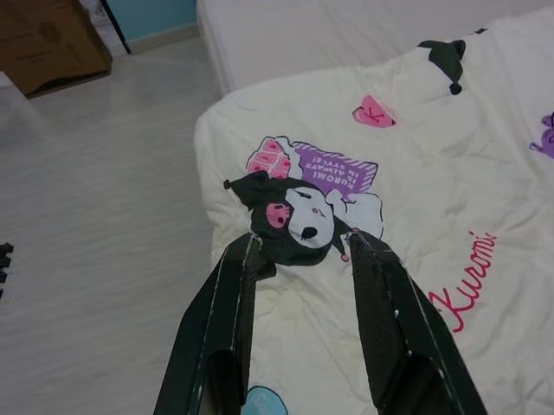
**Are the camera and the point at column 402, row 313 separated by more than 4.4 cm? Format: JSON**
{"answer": true}

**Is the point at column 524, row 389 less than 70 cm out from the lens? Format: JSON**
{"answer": true}

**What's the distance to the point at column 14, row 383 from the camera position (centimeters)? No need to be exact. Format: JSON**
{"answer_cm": 85}

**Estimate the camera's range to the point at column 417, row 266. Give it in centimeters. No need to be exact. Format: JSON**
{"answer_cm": 42}

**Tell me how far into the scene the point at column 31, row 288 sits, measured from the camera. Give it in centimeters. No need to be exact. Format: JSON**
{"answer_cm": 100}

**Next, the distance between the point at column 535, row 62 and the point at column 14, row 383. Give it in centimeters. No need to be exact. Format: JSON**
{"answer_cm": 129}

